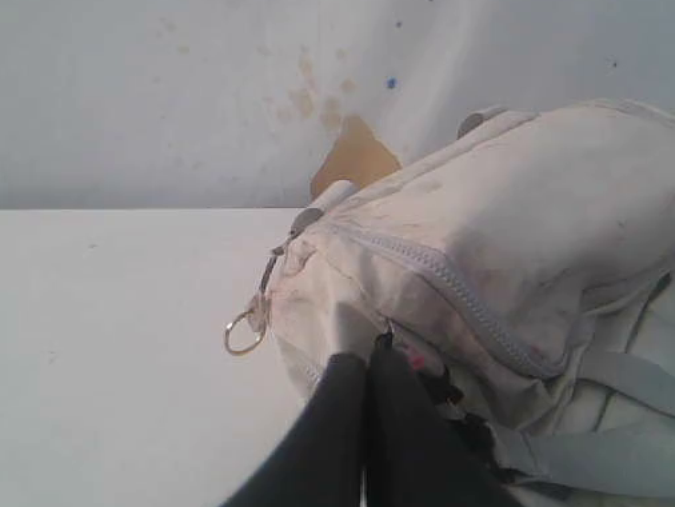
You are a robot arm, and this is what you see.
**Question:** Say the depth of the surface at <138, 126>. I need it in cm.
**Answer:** 76.7 centimeters

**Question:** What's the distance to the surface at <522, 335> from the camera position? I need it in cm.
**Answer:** 34.4 centimeters

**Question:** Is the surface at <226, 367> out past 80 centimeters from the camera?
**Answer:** No

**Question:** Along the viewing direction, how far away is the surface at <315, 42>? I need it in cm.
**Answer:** 71.4 centimeters

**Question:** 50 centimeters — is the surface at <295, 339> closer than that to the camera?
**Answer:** Yes

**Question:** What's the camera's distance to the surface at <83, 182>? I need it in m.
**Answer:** 0.803 meters

